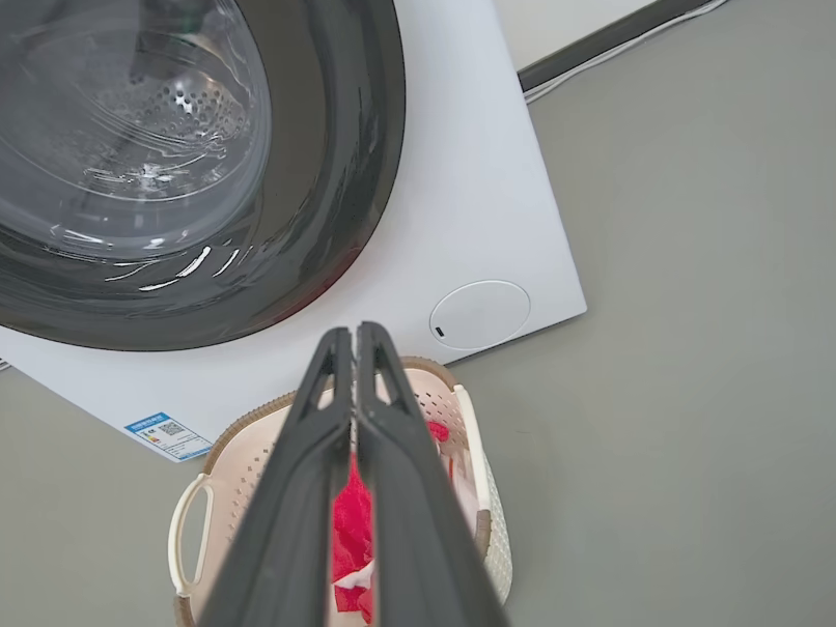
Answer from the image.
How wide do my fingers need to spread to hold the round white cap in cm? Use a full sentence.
The round white cap is roughly 11.9 centimeters across.
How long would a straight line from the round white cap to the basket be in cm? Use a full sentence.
As the crow flies, the round white cap to the basket is 33.2 centimeters.
